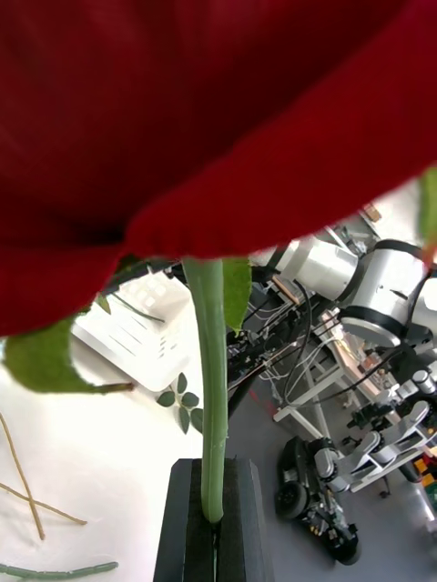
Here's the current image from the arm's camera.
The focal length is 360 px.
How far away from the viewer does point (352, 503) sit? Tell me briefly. 2.82 metres, roughly.
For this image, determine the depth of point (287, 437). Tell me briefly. Roughly 2.72 metres from the viewpoint.
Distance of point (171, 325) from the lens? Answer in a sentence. I'd say 0.81 metres.
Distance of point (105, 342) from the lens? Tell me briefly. Roughly 0.65 metres from the viewpoint.
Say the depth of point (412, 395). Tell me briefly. 2.00 metres.
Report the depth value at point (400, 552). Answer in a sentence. It's 2.88 metres away.
